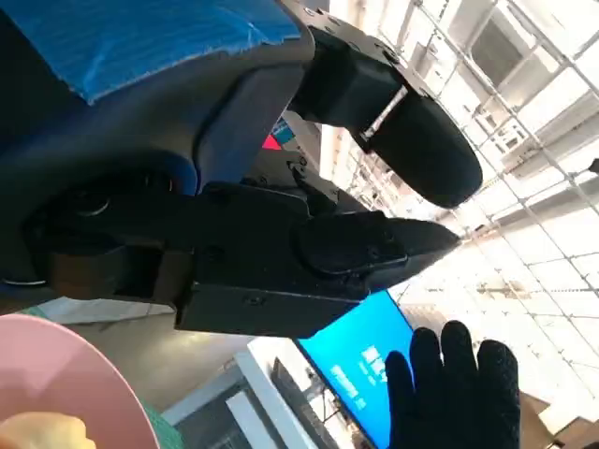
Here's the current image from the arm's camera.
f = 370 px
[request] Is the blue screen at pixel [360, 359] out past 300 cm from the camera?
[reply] No.
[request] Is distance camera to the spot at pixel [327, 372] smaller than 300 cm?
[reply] Yes.
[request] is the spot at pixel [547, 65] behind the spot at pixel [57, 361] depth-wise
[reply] Yes.
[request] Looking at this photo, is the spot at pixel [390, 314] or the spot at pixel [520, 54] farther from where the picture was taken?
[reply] The spot at pixel [520, 54].
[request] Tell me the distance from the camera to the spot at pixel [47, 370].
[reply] 25.8 cm.
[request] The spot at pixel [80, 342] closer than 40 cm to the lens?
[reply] Yes.
